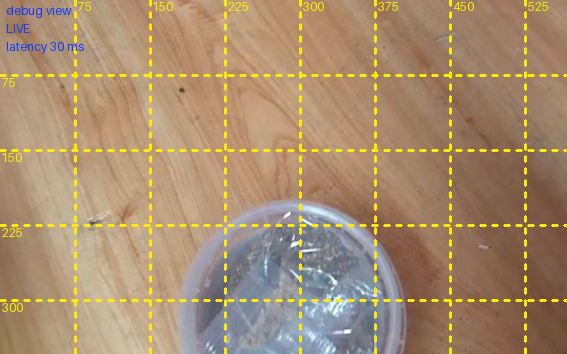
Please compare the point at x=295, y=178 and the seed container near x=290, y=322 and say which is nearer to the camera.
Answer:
the seed container near x=290, y=322
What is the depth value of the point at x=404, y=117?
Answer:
24.0 centimeters
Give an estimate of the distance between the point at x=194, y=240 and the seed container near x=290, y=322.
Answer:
9.0 centimeters
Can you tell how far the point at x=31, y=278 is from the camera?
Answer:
21.7 centimeters
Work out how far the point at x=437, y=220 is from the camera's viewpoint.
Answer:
21.8 centimeters
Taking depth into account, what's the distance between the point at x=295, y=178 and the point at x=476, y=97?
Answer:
9.7 centimeters
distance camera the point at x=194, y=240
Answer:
22.0 centimeters
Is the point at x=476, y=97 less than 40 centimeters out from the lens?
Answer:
yes
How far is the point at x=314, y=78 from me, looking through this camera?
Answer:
25.1 centimeters
